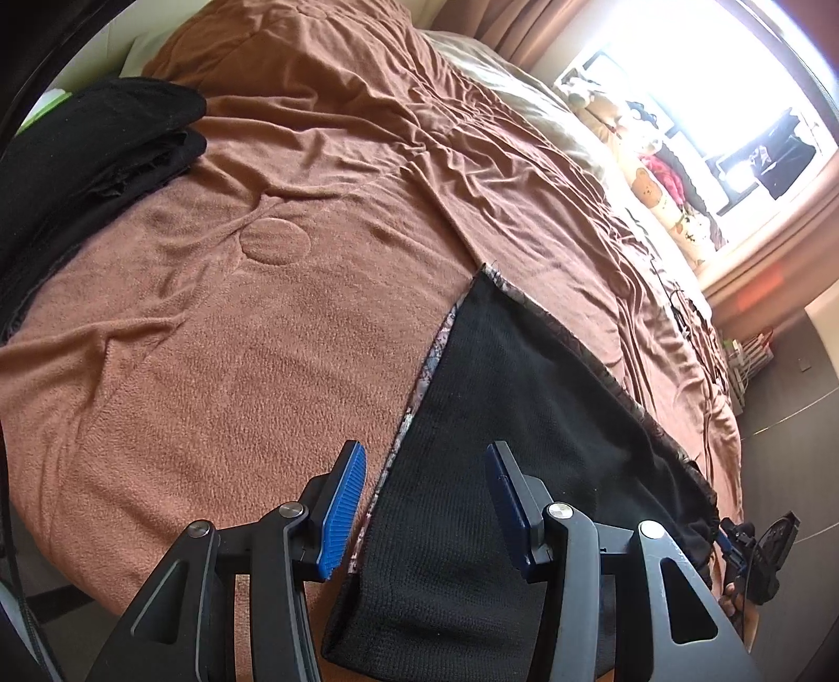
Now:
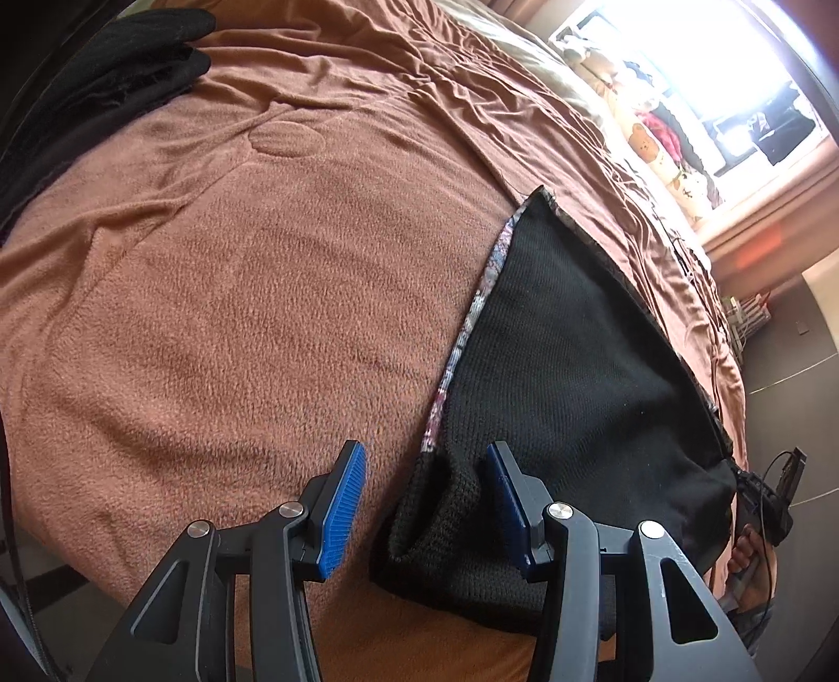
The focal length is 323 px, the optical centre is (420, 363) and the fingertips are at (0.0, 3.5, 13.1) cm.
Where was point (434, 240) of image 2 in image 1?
[405, 350]
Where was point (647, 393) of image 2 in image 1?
[601, 467]
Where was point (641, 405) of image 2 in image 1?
[594, 481]
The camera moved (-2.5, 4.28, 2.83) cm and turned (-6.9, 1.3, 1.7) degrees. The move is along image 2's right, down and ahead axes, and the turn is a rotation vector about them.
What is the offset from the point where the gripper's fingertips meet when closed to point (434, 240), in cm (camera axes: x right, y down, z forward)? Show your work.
In image 1: (405, 350)
Lens distortion: too large to triangulate
Estimated depth ≈ 19.6 cm
Right of the camera ≈ 0.9 cm
Down from the camera ≈ -7.8 cm
Offset = (right, down, depth) - fingertips = (0.9, -7.8, 19.6) - (0.0, 3.5, 13.1) = (0.9, -11.3, 6.5) cm
Is that point where the fingertips would close? no
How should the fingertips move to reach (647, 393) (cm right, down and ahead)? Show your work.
In image 1: (601, 467)
Lens distortion: too large to triangulate
Estimated depth ≈ 23.3 cm
Right of the camera ≈ 20.0 cm
Down from the camera ≈ 2.7 cm
Offset = (right, down, depth) - fingertips = (20.0, 2.7, 23.3) - (0.0, 3.5, 13.1) = (20.0, -0.8, 10.2) cm
Is that point where the fingertips would close? no
